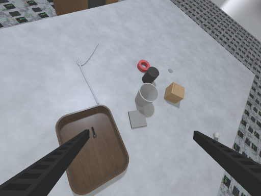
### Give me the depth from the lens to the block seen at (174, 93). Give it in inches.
18.1 in

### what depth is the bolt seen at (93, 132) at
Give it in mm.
359 mm

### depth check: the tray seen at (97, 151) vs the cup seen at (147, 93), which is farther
the cup

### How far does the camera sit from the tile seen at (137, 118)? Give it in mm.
421 mm

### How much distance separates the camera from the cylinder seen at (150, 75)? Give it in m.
0.454 m

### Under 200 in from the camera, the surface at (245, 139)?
yep

